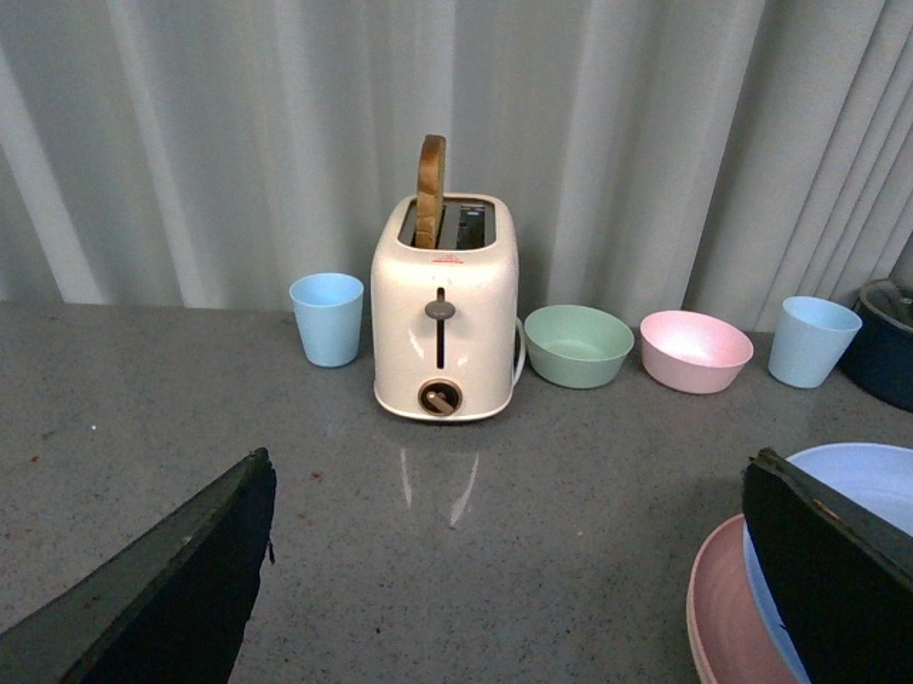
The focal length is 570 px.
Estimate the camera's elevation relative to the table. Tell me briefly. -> The camera is 13.6 inches above the table.
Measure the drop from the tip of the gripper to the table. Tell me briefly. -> The fingertips are 10.8 inches off the table.
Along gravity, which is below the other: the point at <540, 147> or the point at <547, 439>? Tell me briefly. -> Of the point at <540, 147> and the point at <547, 439>, the point at <547, 439> is lower.
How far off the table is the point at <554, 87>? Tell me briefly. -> Relative to the table, the height of the point at <554, 87> is 11.2 inches.
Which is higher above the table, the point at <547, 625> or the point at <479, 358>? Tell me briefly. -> The one that's higher is the point at <479, 358>.
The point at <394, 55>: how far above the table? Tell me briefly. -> Relative to the table, the height of the point at <394, 55> is 12.1 inches.
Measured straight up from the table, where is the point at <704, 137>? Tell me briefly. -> Measured up from the table, the point at <704, 137> is at 9.7 inches.
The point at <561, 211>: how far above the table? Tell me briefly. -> The point at <561, 211> is 6.1 inches above the table.
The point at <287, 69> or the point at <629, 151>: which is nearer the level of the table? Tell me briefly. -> The one that's lower is the point at <629, 151>.
